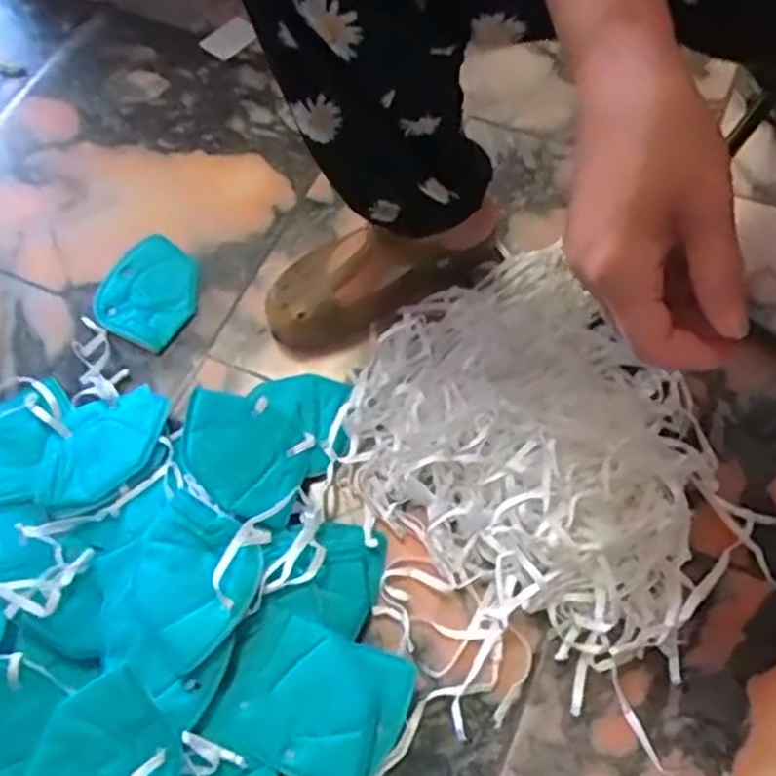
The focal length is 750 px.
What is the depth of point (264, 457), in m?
0.638
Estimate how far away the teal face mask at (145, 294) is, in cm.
75.3
